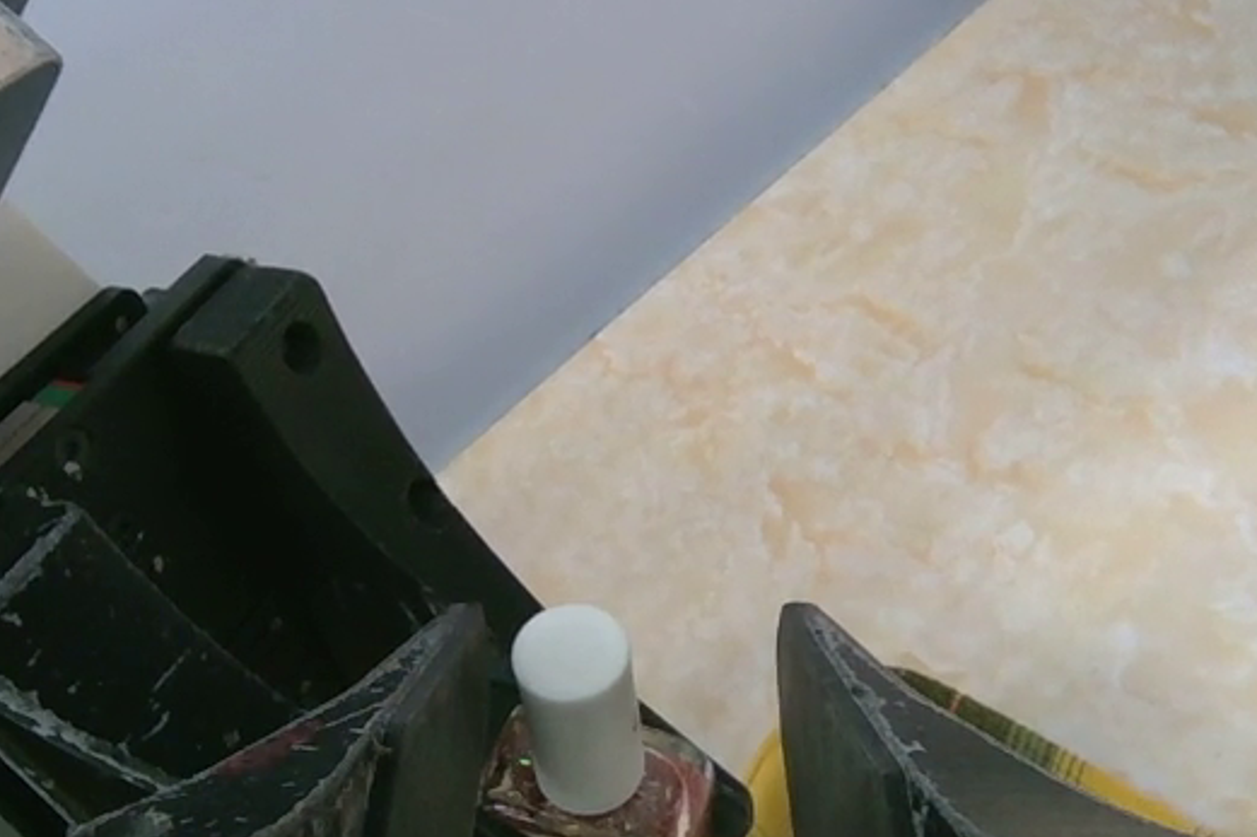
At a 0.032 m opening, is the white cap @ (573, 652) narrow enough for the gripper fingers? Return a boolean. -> True
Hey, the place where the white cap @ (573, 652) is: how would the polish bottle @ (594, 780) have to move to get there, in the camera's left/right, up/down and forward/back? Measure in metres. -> 0.002 m left / 0.020 m up / 0.012 m back.
